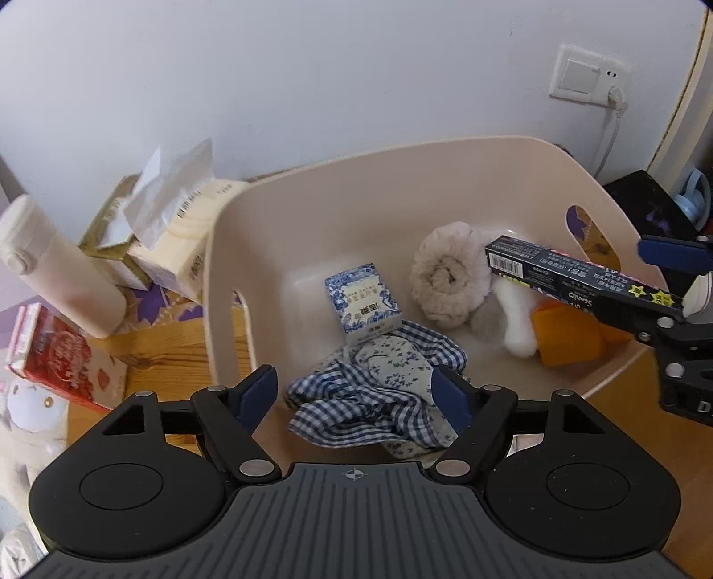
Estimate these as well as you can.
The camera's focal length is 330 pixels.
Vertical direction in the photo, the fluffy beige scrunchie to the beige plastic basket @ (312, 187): up.
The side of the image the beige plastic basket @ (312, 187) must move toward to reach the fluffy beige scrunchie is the right.
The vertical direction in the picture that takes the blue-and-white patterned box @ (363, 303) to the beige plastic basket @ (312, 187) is up.
